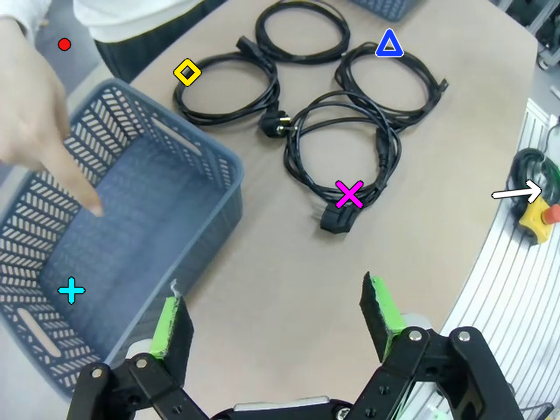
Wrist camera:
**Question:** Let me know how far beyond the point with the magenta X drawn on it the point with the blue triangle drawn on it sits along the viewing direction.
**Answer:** Approximately 85 millimetres.

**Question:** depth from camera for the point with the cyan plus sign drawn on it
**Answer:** Approximately 368 millimetres.

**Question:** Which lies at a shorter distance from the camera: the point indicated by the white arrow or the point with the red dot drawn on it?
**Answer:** The point indicated by the white arrow.

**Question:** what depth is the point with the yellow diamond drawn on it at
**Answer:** Approximately 450 millimetres.

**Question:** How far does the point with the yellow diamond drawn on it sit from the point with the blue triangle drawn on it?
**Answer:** Approximately 357 millimetres.

